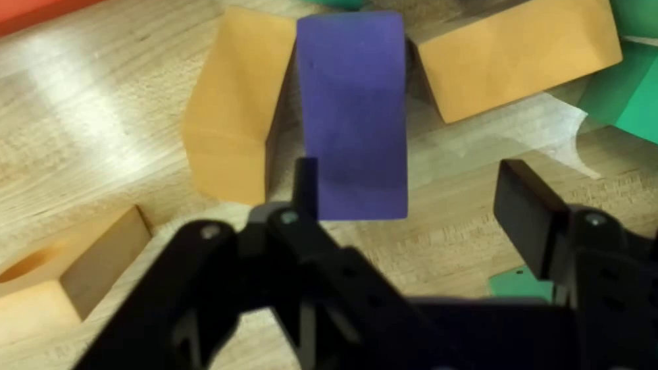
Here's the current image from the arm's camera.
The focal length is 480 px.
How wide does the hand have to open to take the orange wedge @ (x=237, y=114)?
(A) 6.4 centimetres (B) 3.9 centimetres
B

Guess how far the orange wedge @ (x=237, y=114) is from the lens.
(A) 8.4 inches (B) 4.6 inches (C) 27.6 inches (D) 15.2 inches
A

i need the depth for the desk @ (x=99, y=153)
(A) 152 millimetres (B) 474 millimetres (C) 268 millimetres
C

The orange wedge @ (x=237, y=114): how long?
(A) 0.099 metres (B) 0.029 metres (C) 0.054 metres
A

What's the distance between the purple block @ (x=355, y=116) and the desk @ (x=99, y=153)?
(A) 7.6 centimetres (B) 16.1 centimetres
B

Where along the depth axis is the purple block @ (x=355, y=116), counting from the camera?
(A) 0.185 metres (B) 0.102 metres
A

